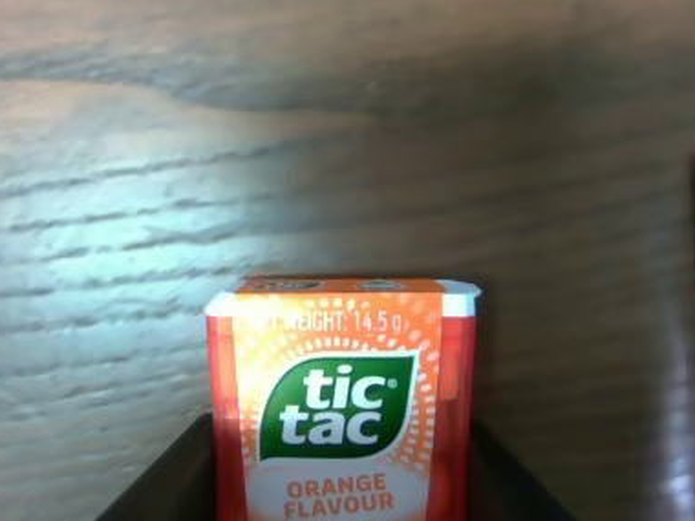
Input: How far from the camera would you say the small orange candy box @ 346,428 is?
A. 8cm
B. 6cm
Output: A.
Input: how far away is point 348,468 from the camera in this shot
A. 2cm
B. 1cm
C. 8cm
D. 4cm
Output: C.
Input: Is it point 311,317 or point 540,320 that's farther from the camera?
A. point 311,317
B. point 540,320
Output: B.
Input: Depth of point 688,329 from the viewer?
A. 17cm
B. 6cm
C. 10cm
Output: C.
Input: Camera-to-point 509,286 range?
A. 17cm
B. 10cm
C. 6cm
D. 28cm
Output: B.
Input: How distant is point 311,317 from point 348,468?
A. 2cm
B. 4cm
Output: A.
